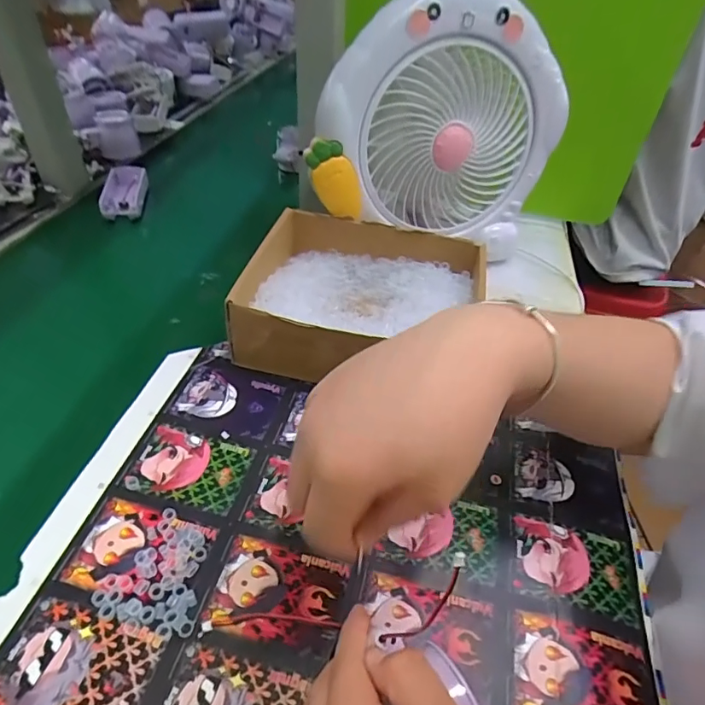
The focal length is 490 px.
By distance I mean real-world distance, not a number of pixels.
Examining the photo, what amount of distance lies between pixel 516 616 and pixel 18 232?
0.66 meters

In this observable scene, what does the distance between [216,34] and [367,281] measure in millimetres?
748

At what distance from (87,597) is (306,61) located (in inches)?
19.20

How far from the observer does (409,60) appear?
0.44m

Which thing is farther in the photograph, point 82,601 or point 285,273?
point 285,273

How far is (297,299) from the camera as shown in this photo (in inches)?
18.06

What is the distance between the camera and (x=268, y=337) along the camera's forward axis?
0.40 m

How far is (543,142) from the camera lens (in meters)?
0.54

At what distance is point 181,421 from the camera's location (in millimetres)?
387

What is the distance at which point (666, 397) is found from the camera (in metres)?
0.30

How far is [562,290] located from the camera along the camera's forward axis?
56.5 cm

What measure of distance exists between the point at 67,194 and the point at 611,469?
0.69m

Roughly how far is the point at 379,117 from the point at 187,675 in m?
0.46

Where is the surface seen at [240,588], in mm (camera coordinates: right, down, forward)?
(-70, 147, 305)

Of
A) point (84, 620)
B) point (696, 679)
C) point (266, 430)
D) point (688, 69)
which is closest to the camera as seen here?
point (696, 679)

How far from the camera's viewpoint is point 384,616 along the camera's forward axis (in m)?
0.30

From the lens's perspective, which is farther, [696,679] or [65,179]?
[65,179]

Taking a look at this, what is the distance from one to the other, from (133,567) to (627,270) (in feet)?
3.32

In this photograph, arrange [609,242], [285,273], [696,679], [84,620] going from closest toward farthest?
1. [696,679]
2. [84,620]
3. [285,273]
4. [609,242]

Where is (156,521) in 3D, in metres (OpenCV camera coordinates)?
(-0.132, 0.114, 0.330)

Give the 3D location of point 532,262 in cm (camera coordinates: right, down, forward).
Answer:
(21.7, -10.9, 59.0)

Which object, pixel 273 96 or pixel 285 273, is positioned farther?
pixel 273 96

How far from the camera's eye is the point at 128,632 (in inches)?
11.10
